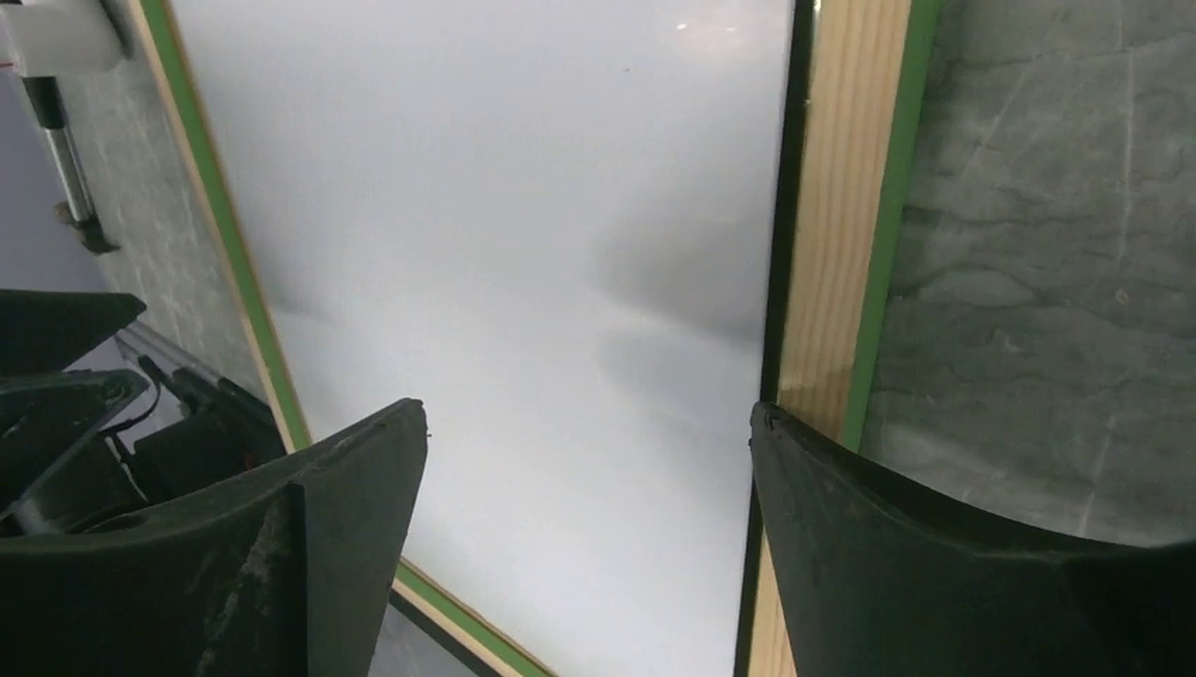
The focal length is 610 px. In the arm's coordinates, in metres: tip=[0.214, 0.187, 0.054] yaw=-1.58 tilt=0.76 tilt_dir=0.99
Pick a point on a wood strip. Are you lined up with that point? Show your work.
Wood strip: pixel (828, 247)
Spot straight below the gripper: (682, 345)
Gap right in the image ≈ 0.044 m
Gap up in the image ≈ 0.045 m
Image right, in the arm's axes = (cos(yaw), sin(yaw)) = (cos(-1.58), sin(-1.58)) = (-0.009, -1.000)
Image up, in the arm's axes = (-sin(yaw), cos(yaw)) = (1.000, -0.009)
Move = gap right × image right + gap up × image up = 0.044 × (-0.009, -1.000) + 0.045 × (1.000, -0.009) = (0.045, -0.044) m
New position = tip + move = (0.214, 0.187) + (0.045, -0.044) = (0.259, 0.143) m
Distance to move = √(0.045² + (-0.044)²) = 0.063 m
Lined up (within 0.02 m)? 0.063 ≥ 0.02, so no
